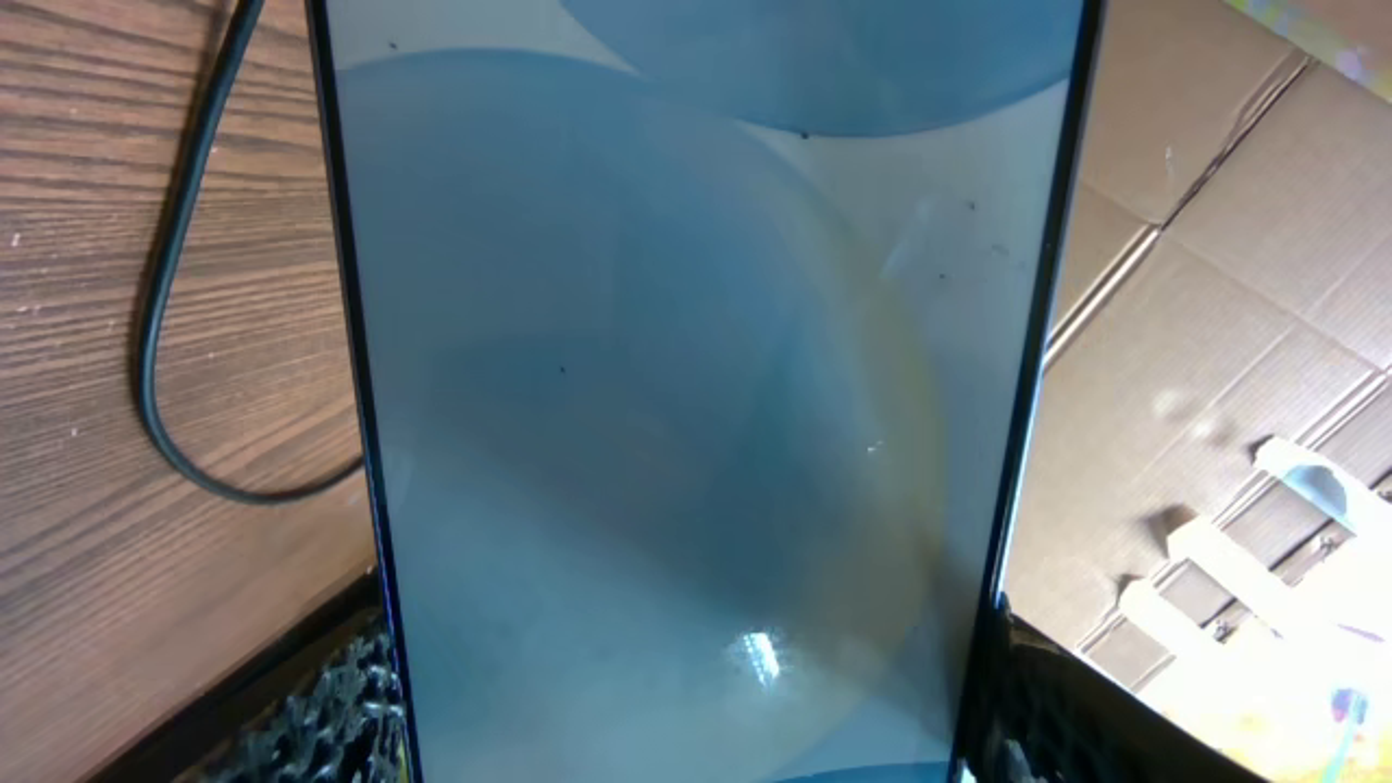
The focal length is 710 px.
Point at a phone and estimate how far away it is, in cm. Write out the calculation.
Pixel: (703, 205)
Opposite edges: (359, 391), (1034, 391)
Size in the image = 1034 - 359 = 675 px
Physical size ≈ 6.9 cm
Distance = focal length * physical size / size in the image = 710 * 6.9 / 675 = 7.3 cm
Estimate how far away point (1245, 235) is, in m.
0.806
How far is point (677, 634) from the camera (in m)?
0.081
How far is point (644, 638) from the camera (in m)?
0.081
